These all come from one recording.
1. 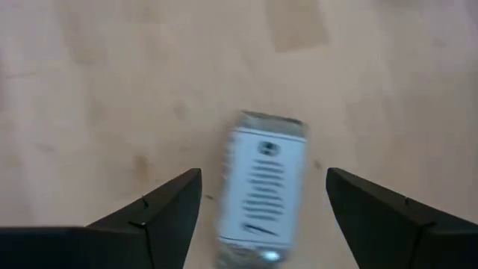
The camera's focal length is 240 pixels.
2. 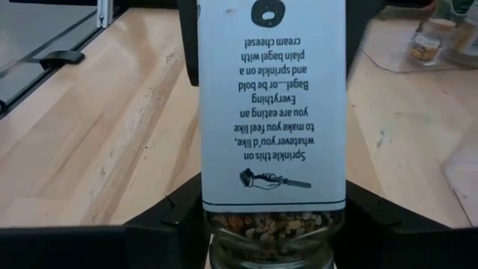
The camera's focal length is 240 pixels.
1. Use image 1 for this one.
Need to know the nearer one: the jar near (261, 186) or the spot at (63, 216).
jar near (261, 186)
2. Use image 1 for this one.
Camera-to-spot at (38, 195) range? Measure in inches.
6.4
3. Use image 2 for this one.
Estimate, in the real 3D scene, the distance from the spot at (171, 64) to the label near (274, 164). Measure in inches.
13.6
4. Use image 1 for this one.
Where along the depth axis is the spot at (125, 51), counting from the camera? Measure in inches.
6.9
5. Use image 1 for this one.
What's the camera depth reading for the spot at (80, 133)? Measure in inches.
6.6
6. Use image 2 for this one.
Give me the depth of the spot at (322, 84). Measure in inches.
2.6
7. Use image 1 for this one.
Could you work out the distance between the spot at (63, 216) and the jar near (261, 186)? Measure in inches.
5.4
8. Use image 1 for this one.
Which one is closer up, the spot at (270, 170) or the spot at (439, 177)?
spot at (270, 170)
